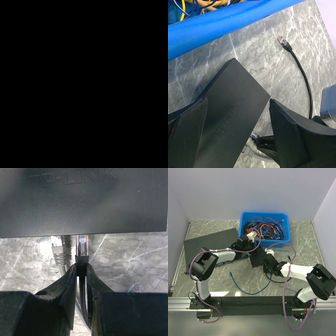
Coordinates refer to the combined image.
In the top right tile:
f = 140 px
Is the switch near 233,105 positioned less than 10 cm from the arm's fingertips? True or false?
True
